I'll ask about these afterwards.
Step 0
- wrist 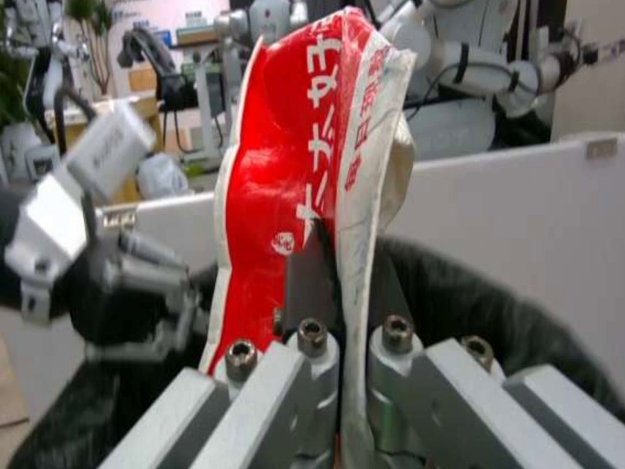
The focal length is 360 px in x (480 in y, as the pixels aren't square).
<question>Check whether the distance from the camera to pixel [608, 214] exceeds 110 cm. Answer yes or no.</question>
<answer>no</answer>
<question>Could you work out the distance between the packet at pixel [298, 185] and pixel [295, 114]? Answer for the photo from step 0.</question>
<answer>approximately 2.4 cm</answer>
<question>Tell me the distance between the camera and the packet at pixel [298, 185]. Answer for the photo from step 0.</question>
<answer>approximately 14.7 cm</answer>
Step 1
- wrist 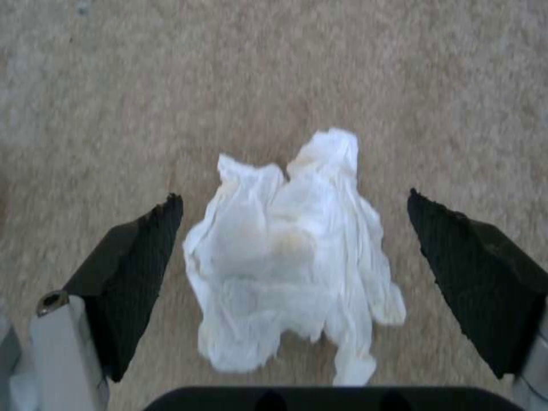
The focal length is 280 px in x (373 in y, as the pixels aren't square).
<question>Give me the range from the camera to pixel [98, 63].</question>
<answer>approximately 17.7 cm</answer>
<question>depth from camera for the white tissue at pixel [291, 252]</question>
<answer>approximately 14.4 cm</answer>
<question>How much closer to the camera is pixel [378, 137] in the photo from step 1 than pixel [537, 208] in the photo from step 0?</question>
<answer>36.5 cm</answer>
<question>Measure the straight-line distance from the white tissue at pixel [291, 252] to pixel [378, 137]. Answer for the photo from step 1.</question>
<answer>approximately 8.5 cm</answer>
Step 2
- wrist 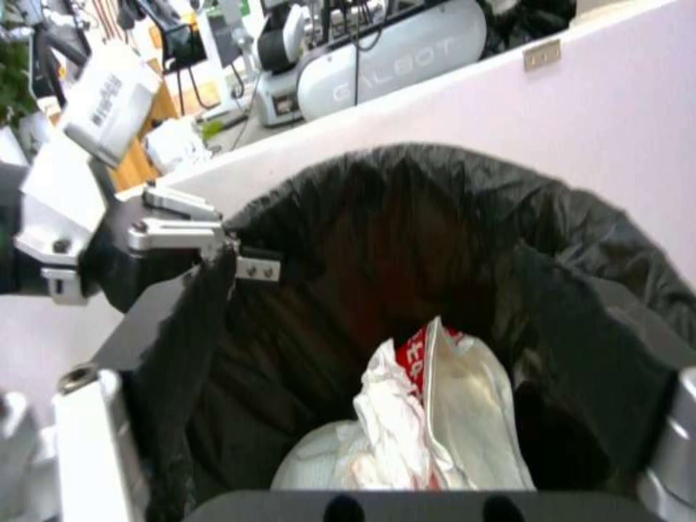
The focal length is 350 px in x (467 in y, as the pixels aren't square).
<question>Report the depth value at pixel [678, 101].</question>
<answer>approximately 46.2 cm</answer>
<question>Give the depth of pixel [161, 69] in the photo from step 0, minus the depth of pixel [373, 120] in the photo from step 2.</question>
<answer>218.0 cm</answer>
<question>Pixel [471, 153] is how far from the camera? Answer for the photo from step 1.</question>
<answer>approximately 18.2 cm</answer>
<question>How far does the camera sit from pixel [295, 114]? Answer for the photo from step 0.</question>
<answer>approximately 15.3 cm</answer>
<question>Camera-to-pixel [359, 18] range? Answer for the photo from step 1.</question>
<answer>approximately 19.9 cm</answer>
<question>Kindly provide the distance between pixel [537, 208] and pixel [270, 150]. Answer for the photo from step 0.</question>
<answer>approximately 52.4 cm</answer>
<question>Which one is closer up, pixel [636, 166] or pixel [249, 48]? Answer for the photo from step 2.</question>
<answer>pixel [636, 166]</answer>
